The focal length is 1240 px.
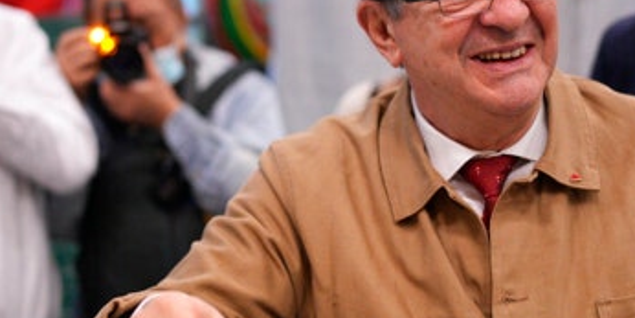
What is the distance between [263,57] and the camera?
8176 mm

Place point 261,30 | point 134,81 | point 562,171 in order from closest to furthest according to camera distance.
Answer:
1. point 562,171
2. point 134,81
3. point 261,30

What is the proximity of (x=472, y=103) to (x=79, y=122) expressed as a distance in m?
1.59

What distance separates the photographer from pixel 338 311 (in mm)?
1590

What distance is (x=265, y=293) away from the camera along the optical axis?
158 cm

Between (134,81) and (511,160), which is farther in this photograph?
(134,81)

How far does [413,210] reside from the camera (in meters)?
1.57

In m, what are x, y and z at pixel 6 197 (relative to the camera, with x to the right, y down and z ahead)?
(-0.72, 0.09, 2.94)

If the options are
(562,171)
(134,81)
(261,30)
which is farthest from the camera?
(261,30)

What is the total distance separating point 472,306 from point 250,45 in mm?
6745

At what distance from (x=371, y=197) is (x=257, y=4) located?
665 cm

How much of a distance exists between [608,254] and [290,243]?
41 cm

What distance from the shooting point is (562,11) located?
12.2ft

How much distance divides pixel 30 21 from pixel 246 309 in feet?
5.78

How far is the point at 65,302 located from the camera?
4.05 meters

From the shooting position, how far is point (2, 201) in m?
2.93

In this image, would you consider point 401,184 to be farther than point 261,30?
No

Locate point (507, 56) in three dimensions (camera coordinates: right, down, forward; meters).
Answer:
(0.24, -0.13, 1.56)

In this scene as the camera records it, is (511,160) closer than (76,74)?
Yes

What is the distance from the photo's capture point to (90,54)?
10.3ft

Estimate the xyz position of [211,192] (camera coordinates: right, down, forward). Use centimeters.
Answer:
(-26, 8, 309)

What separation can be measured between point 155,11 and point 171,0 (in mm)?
79

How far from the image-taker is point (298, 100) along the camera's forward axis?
4.14 m
